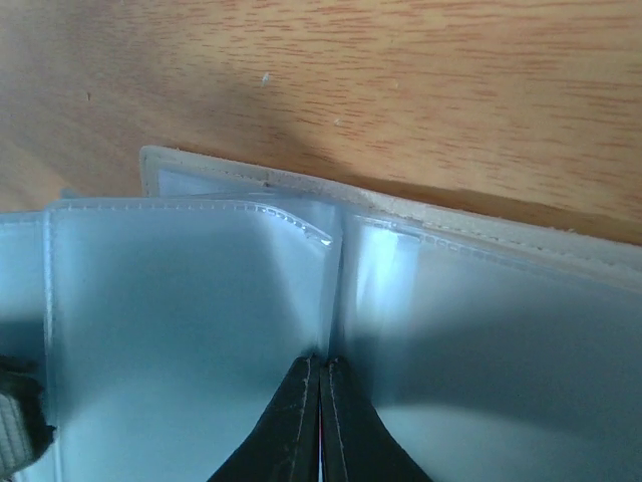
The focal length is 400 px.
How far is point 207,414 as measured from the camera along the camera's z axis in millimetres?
95

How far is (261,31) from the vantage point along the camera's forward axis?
0.091 m

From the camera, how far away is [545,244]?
61 millimetres

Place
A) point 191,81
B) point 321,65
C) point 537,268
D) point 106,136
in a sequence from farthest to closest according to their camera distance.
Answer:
1. point 106,136
2. point 191,81
3. point 321,65
4. point 537,268

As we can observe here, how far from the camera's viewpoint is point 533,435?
6.7 cm

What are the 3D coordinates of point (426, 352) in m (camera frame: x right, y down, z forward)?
(0.021, 0.023, 0.077)

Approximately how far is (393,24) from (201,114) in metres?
0.062

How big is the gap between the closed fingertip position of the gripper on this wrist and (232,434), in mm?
26

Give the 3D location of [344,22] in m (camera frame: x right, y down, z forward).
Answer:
(0.005, -0.042, 0.077)

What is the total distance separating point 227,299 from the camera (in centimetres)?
9.1

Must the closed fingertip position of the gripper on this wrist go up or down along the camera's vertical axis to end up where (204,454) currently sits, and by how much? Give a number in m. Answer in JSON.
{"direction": "down", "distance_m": 0.019}

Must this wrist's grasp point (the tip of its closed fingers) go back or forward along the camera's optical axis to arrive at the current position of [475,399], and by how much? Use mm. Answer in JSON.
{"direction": "back", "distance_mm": 23}

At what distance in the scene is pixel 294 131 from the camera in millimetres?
90

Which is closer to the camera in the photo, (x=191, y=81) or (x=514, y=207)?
(x=514, y=207)

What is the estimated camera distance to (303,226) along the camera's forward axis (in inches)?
3.39

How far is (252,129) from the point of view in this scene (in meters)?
0.099

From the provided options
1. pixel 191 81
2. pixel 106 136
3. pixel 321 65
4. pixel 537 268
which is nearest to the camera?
pixel 537 268

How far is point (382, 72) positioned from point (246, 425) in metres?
0.086

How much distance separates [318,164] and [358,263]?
0.024m

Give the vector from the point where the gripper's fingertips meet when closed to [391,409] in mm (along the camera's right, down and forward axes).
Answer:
(15, 4, -9)

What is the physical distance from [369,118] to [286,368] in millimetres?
60

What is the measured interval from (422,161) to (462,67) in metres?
0.017

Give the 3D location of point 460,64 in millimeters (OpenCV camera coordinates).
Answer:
(23, -28, 64)

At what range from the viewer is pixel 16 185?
25.0 centimetres

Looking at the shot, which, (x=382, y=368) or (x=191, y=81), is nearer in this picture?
(x=382, y=368)
